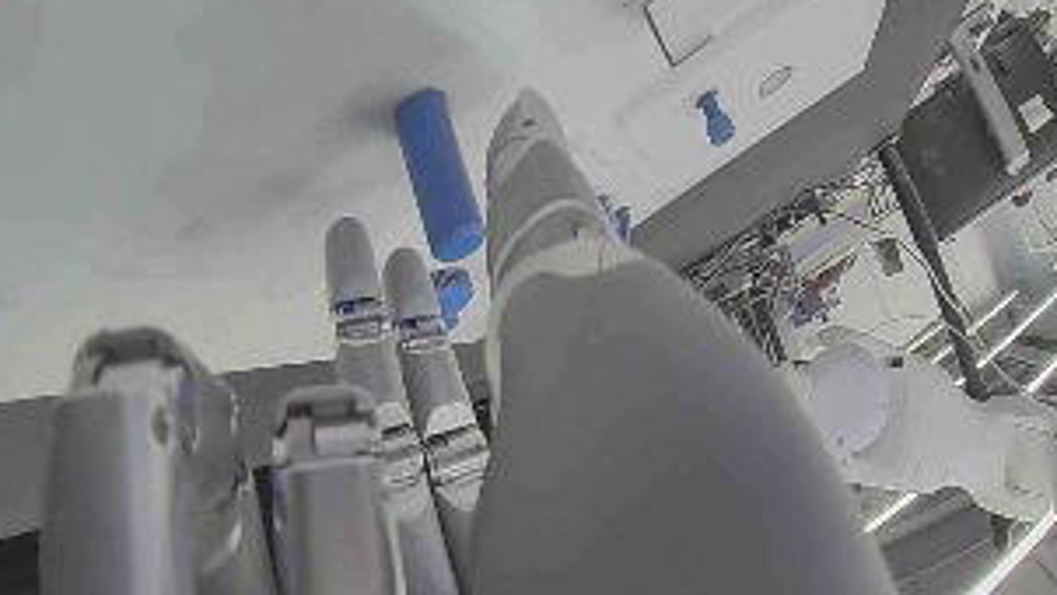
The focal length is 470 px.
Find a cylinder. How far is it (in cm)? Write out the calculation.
Location: (435, 166)
Endpoints: (415, 96), (463, 257)
Size in the image = sqrt((463 - 415)**2 + (257 - 96)**2) = 168 px
Actual size ~ 4.6 cm
Distance = focal length * actual size / size in the image = 470 * 4.6 / 168 = 12.9 cm
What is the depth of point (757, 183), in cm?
43.2
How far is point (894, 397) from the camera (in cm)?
36.8
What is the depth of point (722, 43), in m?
0.18
